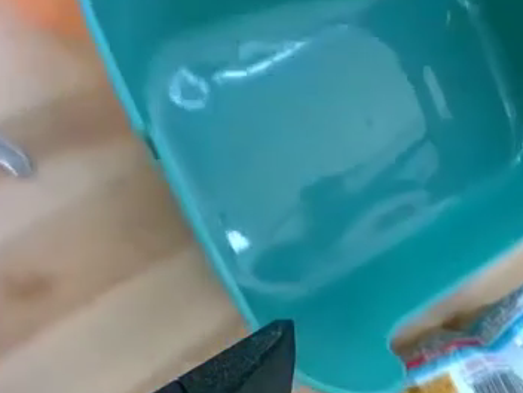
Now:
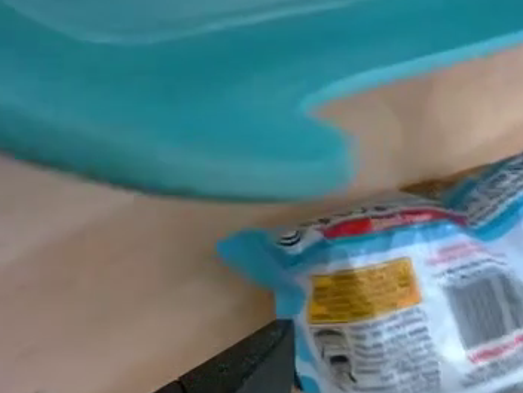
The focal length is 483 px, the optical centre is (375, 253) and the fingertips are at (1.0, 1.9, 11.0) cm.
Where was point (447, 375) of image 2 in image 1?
out of view
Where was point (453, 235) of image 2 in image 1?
[472, 355]
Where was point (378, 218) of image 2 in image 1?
[428, 353]
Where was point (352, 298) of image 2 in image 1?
out of view
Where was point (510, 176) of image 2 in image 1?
[503, 311]
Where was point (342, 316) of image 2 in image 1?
out of view
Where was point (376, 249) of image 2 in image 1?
[428, 371]
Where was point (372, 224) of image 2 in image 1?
[425, 357]
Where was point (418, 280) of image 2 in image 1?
[454, 384]
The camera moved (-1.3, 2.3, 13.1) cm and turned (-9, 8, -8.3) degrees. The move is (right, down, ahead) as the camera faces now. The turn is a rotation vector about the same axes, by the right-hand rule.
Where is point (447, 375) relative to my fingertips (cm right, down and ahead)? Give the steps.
In image 1: out of view, so can't triangulate
Depth ≈ 14.4 cm
Right of the camera = (x - centre x) · depth / focal length = (447 - 375) · 14.4 / 483 = 2.1 cm
Down from the camera = (y - centre y) · depth / focal length = (375 - 253) · 14.4 / 483 = 3.6 cm
Offset = (right, down, depth) - fingertips = (2.1, 3.6, 14.4) - (1.0, 1.9, 11.0) = (1.1, 1.7, 3.4) cm
Between the fingers? no
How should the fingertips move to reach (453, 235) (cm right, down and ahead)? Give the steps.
In image 1: (472, 355)
Lens distortion: small
With the camera's turn undone = (472, 355) rotated by (9, -8, 8.3) degrees = (392, 284)
Parallax in x = 392 - 453 = -61 px
Pixels from centre = 392 - 375 = 17 px
Depth = (focal length · move right - pixels from centre · move ahead) / parallax = (483 · (-1.3) - 17 · 13.1) / (-61) = (-627.9 - 222.7) / (-61) = -850.6 / (-61) = 13.9 cm
Right of the camera = (x - centre x) · depth / focal length = (453 - 375) · 13.9 / 483 = 2.2 cm
Down from the camera = (y - centre y) · depth / focal length = (235 - 253) · 13.9 / 483 = -0.5 cm
Offset = (right, down, depth) - fingertips = (2.2, -0.5, 13.9) - (1.0, 1.9, 11.0) = (1.2, -2.4, 2.9) cm
Between the fingers? no
